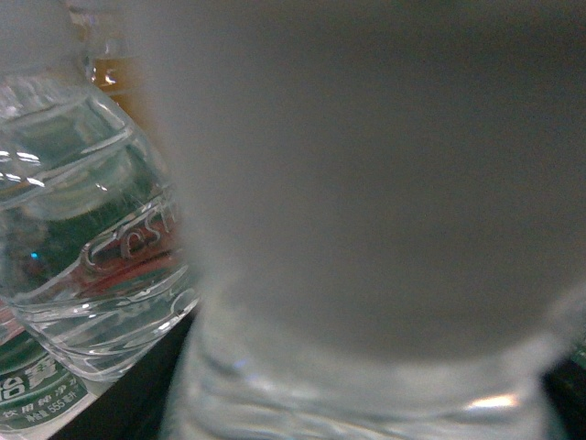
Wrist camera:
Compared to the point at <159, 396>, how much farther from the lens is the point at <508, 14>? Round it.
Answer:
4 inches
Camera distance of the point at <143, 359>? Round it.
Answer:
3 inches
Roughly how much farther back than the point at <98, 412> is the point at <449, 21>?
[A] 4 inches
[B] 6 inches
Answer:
[A] 4 inches
